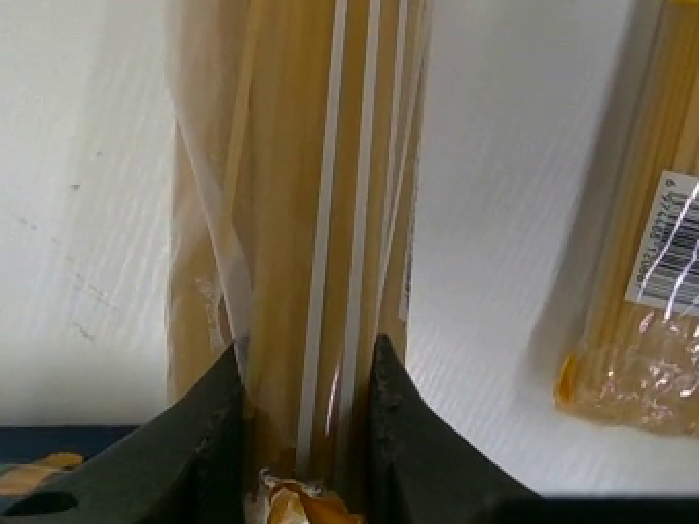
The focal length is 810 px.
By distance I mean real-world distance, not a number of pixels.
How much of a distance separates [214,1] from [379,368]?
3.02 inches

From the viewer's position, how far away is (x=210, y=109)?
14.5 cm

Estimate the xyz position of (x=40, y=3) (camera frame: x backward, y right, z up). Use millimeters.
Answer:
(-254, -98, 82)

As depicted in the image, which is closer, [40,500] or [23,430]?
[40,500]

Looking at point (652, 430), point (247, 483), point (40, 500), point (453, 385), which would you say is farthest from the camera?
point (453, 385)

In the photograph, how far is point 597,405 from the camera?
24.3 centimetres

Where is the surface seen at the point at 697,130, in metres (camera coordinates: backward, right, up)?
(-0.225, 0.097, 0.037)

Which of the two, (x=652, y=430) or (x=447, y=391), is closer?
(x=652, y=430)

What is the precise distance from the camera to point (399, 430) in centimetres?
9.9

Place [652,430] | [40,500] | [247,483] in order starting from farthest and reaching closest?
[652,430]
[247,483]
[40,500]

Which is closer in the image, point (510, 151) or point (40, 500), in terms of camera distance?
point (40, 500)

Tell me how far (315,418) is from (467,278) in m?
0.136

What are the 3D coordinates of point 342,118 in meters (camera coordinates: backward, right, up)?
(-0.136, -0.001, 0.024)

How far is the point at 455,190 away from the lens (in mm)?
255

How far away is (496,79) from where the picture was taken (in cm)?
24.7

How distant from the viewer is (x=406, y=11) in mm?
146

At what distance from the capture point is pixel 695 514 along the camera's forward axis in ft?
0.111

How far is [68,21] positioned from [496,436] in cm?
19.3

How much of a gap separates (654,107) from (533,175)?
0.041 metres

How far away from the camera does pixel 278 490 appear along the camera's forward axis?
0.421ft

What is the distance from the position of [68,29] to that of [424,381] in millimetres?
161

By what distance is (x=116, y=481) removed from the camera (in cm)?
8.3

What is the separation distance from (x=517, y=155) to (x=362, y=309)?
13.3 centimetres
